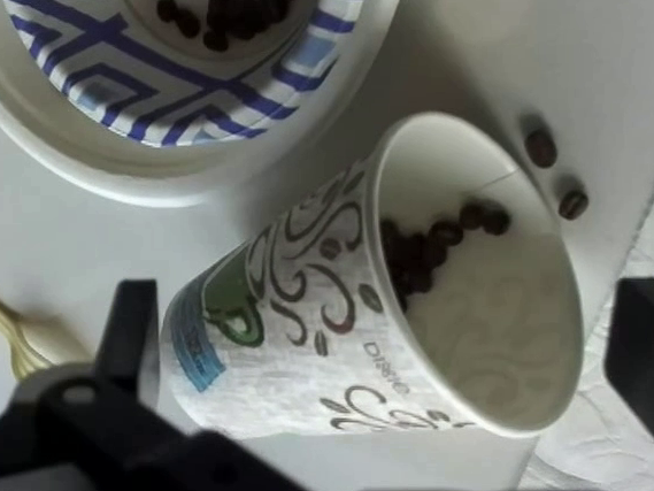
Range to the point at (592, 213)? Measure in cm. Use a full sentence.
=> The point at (592, 213) lies at roughly 25.8 centimetres from the camera.
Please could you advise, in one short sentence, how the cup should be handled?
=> Grip it gently so it isn't crushed, and keep it from tipping so the beans don't spill.
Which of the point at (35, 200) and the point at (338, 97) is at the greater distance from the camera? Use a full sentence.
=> Of the pair the point at (35, 200) and the point at (338, 97), the one farther out is the point at (35, 200).
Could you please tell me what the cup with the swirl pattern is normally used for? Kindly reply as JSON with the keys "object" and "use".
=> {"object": "cup", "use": "holding drinks such as coffee"}
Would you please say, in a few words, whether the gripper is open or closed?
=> It is open.
